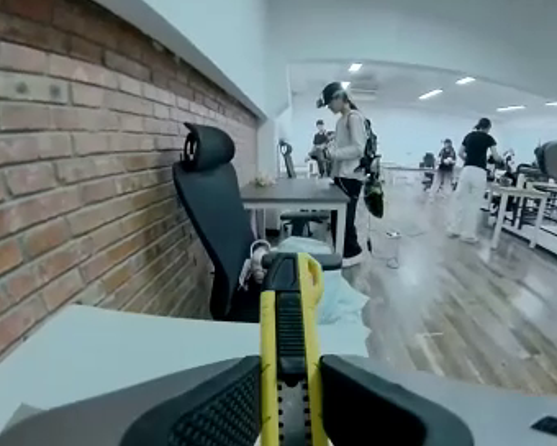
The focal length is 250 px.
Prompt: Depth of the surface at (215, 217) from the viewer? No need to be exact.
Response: 0.9m.

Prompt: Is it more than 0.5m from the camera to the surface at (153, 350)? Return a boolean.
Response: False

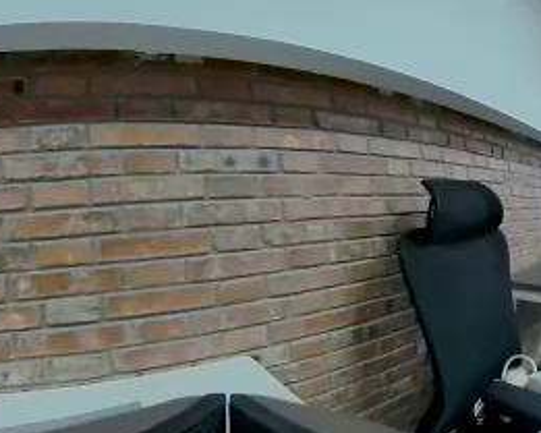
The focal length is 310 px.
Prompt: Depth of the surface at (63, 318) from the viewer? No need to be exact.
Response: 0.5m.

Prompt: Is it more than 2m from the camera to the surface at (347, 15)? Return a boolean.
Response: False

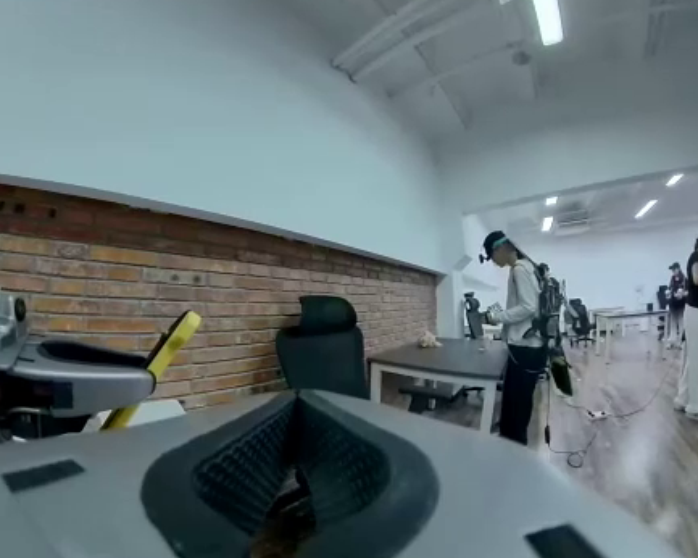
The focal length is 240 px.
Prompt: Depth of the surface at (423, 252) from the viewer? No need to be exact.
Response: 2.1m.

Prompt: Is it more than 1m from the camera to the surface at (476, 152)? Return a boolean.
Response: True

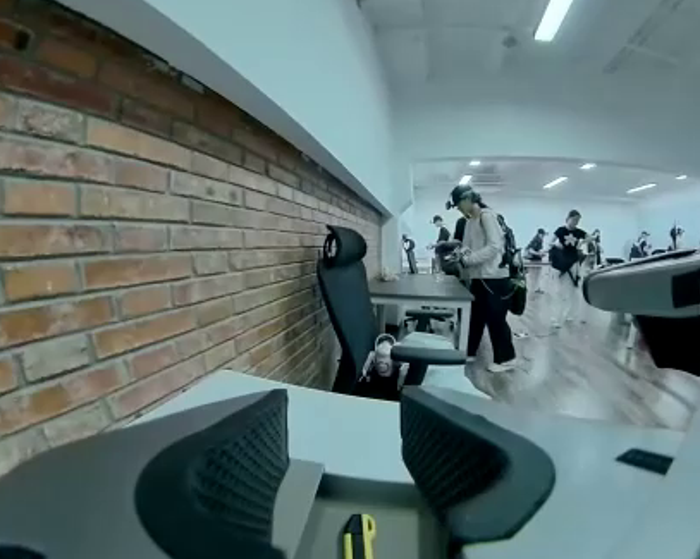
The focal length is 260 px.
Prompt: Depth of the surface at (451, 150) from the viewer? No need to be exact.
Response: 2.7m.

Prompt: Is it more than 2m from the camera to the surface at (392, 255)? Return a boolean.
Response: True

